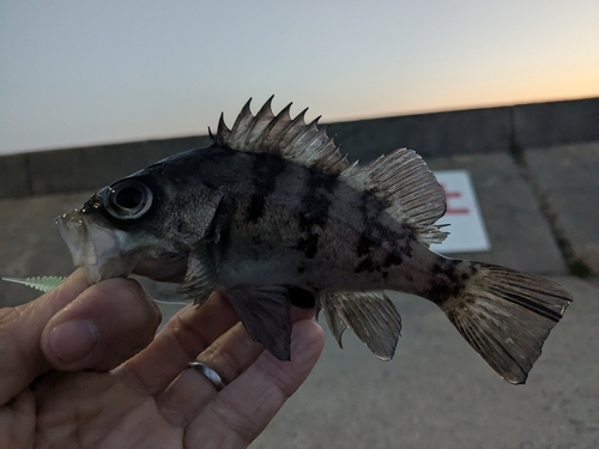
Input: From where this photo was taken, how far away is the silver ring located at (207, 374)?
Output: Around 28.0 centimetres
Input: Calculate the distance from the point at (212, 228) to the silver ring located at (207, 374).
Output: Around 8.4 centimetres
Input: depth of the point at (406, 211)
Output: Around 25.0 centimetres
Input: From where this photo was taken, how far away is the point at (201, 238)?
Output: Around 22.6 centimetres
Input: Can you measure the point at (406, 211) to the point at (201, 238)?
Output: Around 8.3 centimetres
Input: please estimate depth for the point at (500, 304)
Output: Around 23.8 centimetres
